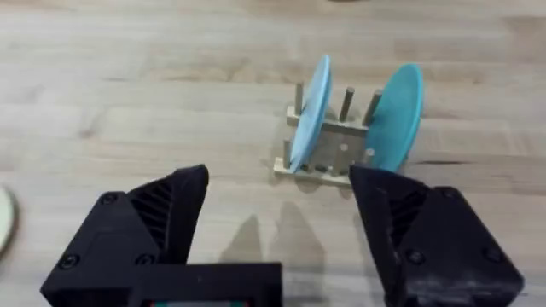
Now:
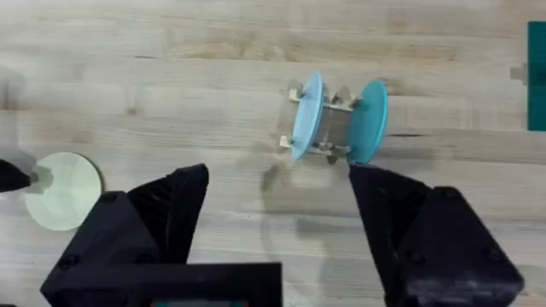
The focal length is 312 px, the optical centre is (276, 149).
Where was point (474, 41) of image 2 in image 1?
[496, 66]
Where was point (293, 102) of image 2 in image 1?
[292, 124]
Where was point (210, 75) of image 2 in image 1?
[191, 97]
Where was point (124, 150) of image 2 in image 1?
[62, 180]
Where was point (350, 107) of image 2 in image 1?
[364, 125]
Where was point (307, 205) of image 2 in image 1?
[314, 258]
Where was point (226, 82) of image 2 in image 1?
[210, 104]
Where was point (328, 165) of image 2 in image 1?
[341, 201]
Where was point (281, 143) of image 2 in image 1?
[276, 168]
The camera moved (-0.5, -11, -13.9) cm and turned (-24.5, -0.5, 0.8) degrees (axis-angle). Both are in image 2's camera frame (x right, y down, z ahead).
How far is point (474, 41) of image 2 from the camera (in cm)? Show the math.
In image 1: (496, 66)
Lens distortion: small
With the camera's turn undone = (496, 66) rotated by (24.5, 0.5, -0.8) degrees = (554, -113)
Parallax in y = -113 − 41 = -154 px
Pixels from centre = -113 − 149 = -262 px
Depth = (focal length × move down − pixels from centre × move ahead) ÷ parallax = (312 × (-11) − (-262) × (-13.9)) ÷ (-154) = (-3432 − 3641.8) ÷ (-154) = -7073.8 ÷ (-154) = 45.9 cm
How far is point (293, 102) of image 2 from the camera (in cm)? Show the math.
In image 1: (292, 124)
Lens distortion: small
With the camera's turn undone = (292, 124) rotated by (24.5, 0.5, -0.8) degrees = (296, -25)
Parallax in y = -25 − 102 = -127 px
Pixels from centre = -25 − 149 = -174 px
Depth = (focal length × move down − pixels from centre × move ahead) ÷ parallax = (312 × (-11) − (-174) × (-13.9)) ÷ (-127) = (-3432 − 2418.6) ÷ (-127) = -5850.6 ÷ (-127) = 46.1 cm
